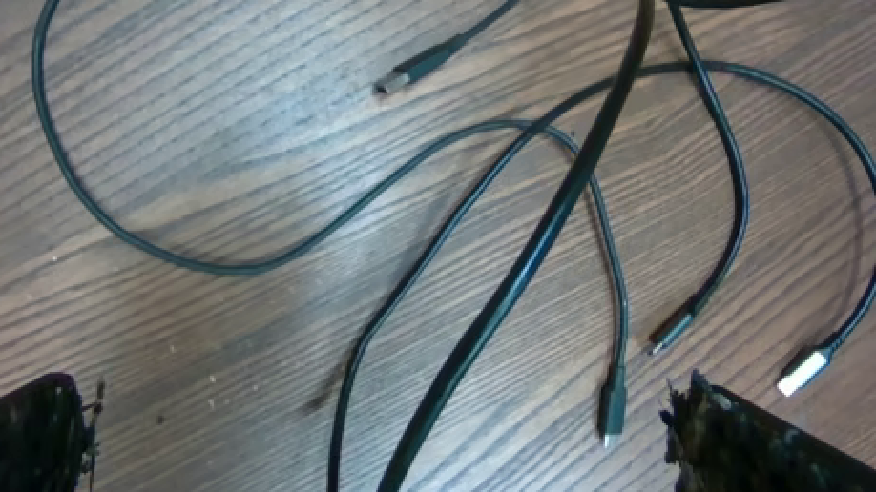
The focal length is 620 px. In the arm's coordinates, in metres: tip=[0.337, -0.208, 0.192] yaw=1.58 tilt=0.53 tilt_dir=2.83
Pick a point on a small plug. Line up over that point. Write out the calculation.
Small plug: pixel (813, 359)
Spot straight below the gripper: (309, 283)
Error right in the image ≈ 0.270 m
Error up in the image ≈ -0.042 m
Image right, in the arm's axes = (cos(yaw), sin(yaw)) = (cos(1.58), sin(1.58)) = (-0.009, 1.000)
Image up, in the arm's axes = (-sin(yaw), cos(yaw)) = (-1.000, -0.009)
Move = error right * image right + error up * image up = 0.270 * (-0.009, 1.000) + (-0.042) * (-1.000, -0.009) = (0.040, 0.270) m
Target = tip + move = (0.337, -0.208) + (0.040, 0.270) = (0.377, 0.062) m
Length of the move = sqrt(0.040^2 + 0.270^2) = 0.273 m
Lined up before the move (within 0.02 m)? 0.273 >= 0.02, so no
